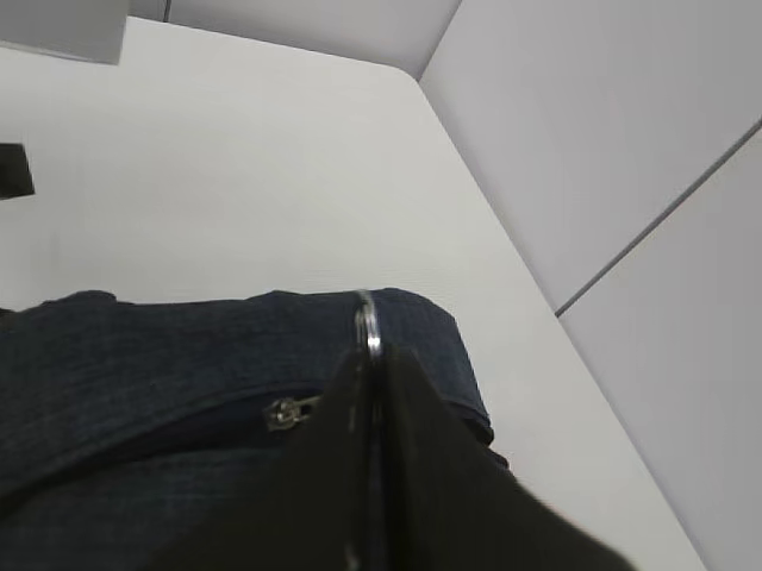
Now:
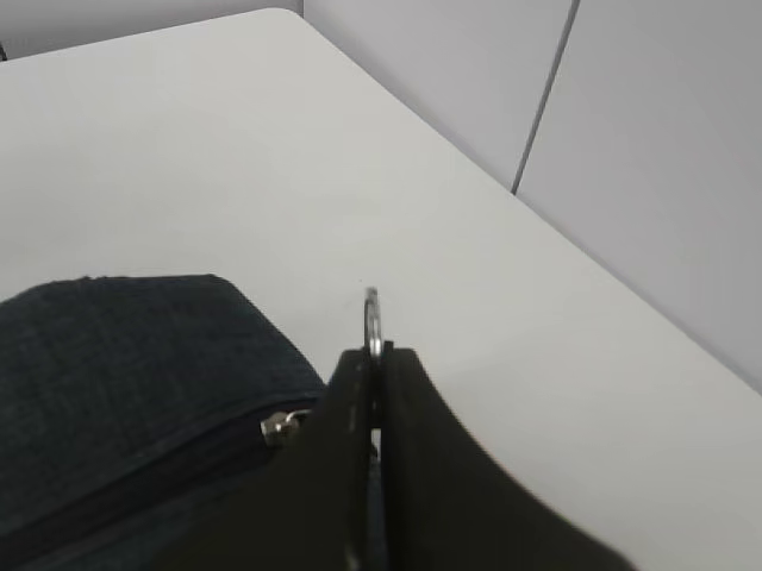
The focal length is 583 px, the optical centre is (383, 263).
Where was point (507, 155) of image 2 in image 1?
[566, 282]
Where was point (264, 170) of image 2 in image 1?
[368, 215]
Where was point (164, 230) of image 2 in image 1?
[282, 237]
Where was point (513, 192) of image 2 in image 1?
[557, 315]
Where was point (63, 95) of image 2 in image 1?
[216, 79]
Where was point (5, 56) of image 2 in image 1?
[166, 18]
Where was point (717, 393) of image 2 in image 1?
[675, 540]
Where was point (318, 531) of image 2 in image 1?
on the gripper
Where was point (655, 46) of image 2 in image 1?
[729, 263]
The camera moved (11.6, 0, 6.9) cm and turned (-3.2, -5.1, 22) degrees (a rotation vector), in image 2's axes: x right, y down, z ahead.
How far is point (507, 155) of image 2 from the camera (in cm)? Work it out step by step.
In image 1: (566, 282)
Lens distortion: small
Corrected for the turn = (566, 282) rotated by (3.2, 5.1, -22) degrees = (611, 168)
Shift in x = 611 - 507 = 104 px
Pixels from centre = 611 - 383 = 228 px
Depth = (focal length × move right - pixels from centre × move ahead) / shift = (583 × 11.6 - 228 × 6.9) / 104 = (6762.8 - 1573.2) / 104 = 5189.6 / 104 = 49.9 cm
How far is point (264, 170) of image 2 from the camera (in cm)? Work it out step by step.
In image 1: (368, 215)
Lens distortion: small
Corrected for the turn = (368, 215) rotated by (3.2, 5.1, -22) degrees = (396, 182)
Shift in x = 396 - 264 = 132 px
Pixels from centre = 396 - 383 = 13 px
Depth = (focal length × move right - pixels from centre × move ahead) / shift = (583 × 11.6 - 13 × 6.9) / 132 = (6762.8 - 89.7) / 132 = 6673.1 / 132 = 50.6 cm
